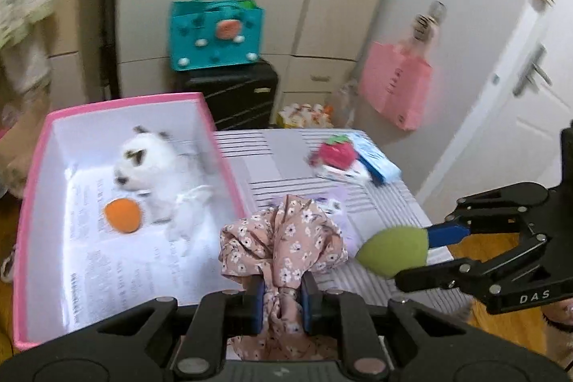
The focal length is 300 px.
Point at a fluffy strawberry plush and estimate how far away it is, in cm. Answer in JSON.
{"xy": [337, 151], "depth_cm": 42.5}
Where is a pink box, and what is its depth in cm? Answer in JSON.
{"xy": [78, 273], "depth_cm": 27.0}
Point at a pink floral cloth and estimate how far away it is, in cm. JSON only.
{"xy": [290, 238], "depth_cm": 14.1}
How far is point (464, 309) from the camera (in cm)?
35.2
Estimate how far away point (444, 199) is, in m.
1.141
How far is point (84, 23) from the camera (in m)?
0.771
